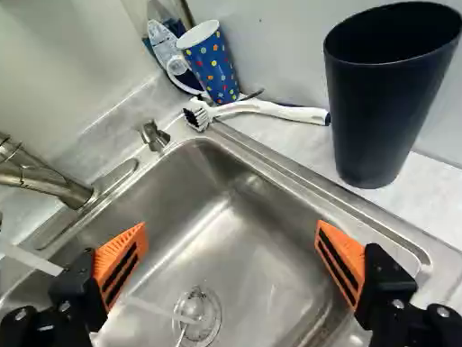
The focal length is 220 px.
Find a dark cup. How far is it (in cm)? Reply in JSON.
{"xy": [394, 88], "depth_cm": 14.8}
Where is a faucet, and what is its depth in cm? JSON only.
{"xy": [22, 177], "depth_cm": 31.3}
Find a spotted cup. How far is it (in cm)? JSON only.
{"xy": [210, 63], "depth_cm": 39.5}
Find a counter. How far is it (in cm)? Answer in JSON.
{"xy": [450, 214], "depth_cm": 21.7}
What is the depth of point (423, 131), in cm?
24.4
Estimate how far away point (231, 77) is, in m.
0.437
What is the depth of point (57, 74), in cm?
40.9
